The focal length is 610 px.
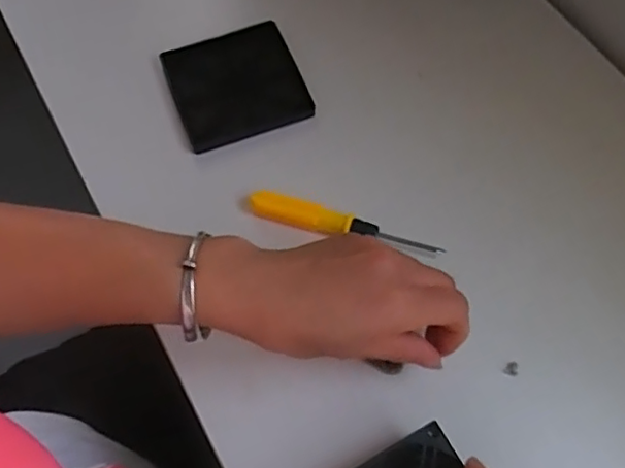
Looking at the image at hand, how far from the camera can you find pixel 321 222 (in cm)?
41.5

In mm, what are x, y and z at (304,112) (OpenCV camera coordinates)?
(-6, -91, 463)

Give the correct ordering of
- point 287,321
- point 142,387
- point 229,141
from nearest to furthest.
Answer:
point 287,321 < point 229,141 < point 142,387

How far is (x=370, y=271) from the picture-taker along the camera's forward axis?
31.5 cm

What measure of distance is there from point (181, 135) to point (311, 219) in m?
0.129

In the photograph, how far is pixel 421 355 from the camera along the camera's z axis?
1.132 ft

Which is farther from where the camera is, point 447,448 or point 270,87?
point 270,87

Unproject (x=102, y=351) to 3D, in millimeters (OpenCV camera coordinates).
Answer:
(-225, 126, 659)

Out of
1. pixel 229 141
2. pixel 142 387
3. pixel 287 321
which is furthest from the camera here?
pixel 142 387

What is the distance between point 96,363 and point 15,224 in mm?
353

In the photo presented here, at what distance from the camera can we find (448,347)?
14.05 inches

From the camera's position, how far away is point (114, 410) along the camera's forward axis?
65.8 centimetres

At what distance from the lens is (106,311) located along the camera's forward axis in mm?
336

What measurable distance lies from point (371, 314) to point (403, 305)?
0.66 inches

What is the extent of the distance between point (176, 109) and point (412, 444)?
298 mm

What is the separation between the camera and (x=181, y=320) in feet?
1.087

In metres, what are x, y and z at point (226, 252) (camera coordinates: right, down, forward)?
(-0.047, 0.010, 0.331)

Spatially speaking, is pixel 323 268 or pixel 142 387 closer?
pixel 323 268

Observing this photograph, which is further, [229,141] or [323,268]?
[229,141]

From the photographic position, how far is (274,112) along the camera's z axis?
1.545 feet

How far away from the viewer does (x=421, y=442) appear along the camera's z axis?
0.338 m

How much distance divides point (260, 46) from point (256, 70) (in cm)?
2.2

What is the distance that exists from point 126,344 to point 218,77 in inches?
12.97
